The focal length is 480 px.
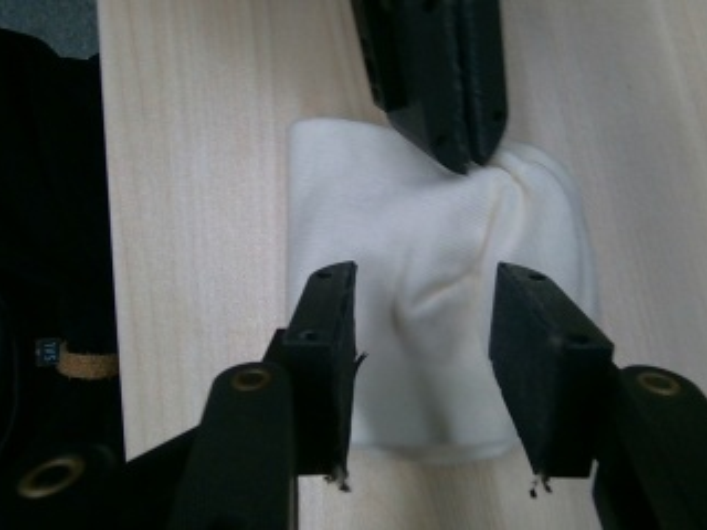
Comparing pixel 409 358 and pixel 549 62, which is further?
pixel 549 62

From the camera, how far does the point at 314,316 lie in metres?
0.072

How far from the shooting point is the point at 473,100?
106 millimetres

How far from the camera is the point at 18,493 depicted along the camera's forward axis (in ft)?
0.161

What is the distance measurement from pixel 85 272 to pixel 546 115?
225 millimetres

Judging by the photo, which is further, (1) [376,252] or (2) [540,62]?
(2) [540,62]

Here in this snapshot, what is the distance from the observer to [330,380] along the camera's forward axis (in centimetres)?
6.4

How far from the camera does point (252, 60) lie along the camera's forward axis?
16.1 centimetres

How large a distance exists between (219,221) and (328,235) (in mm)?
53

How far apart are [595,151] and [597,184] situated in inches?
0.42

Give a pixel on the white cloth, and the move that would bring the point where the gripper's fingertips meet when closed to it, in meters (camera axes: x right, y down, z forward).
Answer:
[429,255], offset (0.002, -0.009, -0.009)

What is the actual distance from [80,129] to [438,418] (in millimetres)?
240

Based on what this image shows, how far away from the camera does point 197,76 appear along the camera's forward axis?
0.163 metres

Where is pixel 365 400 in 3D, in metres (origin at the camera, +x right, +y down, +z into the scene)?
(0.003, 0.030, 0.105)

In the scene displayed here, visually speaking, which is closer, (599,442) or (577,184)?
(599,442)

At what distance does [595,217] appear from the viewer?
139mm

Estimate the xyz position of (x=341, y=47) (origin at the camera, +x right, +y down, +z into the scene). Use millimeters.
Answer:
(-4, -72, 158)

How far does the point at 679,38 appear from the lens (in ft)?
0.475
